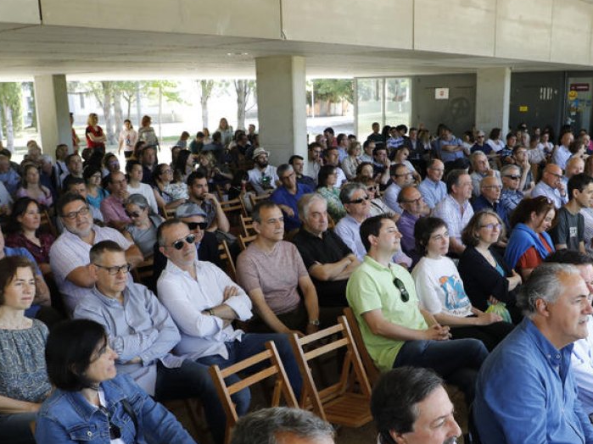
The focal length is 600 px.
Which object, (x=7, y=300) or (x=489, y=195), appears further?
(x=489, y=195)

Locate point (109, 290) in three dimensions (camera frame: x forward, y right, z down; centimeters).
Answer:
(313, -96, 35)

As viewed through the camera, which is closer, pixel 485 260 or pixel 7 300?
pixel 7 300

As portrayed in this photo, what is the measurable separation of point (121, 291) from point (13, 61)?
8.07m

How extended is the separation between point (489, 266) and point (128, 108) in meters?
33.9

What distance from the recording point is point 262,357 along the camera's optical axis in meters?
2.99

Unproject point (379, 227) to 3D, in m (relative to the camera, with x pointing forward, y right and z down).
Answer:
(3.51, 0.49, 0.03)

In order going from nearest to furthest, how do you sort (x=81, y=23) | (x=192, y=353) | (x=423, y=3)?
(x=192, y=353)
(x=81, y=23)
(x=423, y=3)

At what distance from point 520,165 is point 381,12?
325cm

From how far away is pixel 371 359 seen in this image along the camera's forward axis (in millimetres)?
3437

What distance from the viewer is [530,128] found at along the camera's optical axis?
16436 millimetres

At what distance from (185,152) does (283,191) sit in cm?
388

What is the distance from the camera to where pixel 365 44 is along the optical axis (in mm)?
7230

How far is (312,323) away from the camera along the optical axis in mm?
4057

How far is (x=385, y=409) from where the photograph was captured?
5.98 ft

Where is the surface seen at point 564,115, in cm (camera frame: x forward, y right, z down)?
(1594, 718, -285)

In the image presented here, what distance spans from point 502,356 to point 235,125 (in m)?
37.1

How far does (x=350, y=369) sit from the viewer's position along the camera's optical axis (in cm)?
392

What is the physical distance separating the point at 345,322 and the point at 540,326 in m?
1.25

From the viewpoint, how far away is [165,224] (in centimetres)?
353

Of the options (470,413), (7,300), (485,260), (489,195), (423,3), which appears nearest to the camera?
(470,413)

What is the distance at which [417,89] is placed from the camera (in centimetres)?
1926

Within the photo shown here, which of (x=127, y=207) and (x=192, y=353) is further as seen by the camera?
(x=127, y=207)
